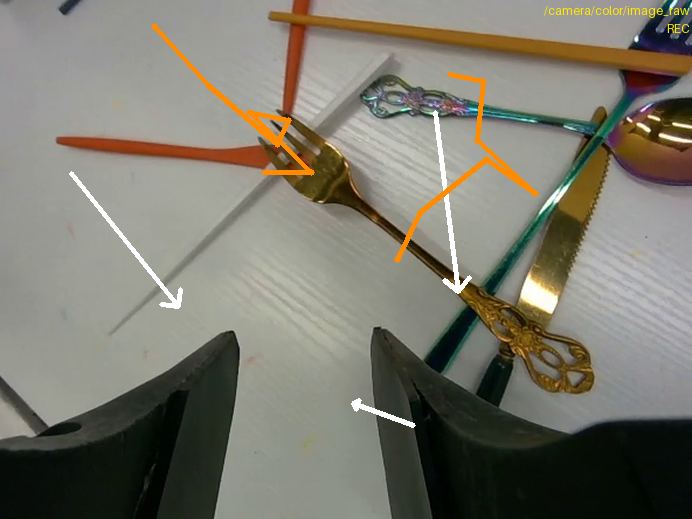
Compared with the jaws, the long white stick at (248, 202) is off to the left.
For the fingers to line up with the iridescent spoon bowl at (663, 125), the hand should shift 137 mm to the right.
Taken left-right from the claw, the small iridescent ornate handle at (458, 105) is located 70 mm to the right.
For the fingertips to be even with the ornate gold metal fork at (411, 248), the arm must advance 72 mm.
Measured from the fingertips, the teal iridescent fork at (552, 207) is 128 mm away.
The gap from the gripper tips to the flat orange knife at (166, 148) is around 175 mm.
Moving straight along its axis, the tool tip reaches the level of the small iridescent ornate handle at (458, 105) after 116 mm.
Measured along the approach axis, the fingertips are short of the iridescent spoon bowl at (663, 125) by 77 mm.
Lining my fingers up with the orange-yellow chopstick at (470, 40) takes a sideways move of 73 mm to the right.
